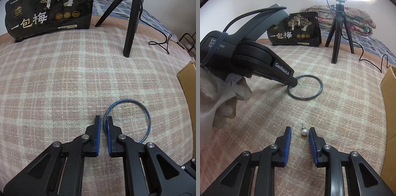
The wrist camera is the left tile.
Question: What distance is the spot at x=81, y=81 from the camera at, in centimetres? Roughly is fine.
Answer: 13 centimetres from the camera.

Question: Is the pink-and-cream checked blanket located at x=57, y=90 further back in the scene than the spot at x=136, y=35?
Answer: No

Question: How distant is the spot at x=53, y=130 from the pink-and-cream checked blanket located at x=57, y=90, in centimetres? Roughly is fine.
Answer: It's about 5 centimetres.

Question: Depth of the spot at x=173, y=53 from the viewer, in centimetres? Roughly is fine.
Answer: Depth: 22 centimetres.

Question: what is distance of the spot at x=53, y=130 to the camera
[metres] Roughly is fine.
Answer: About 0.10 metres from the camera.

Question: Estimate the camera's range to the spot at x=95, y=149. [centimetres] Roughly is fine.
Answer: It's roughly 7 centimetres from the lens.

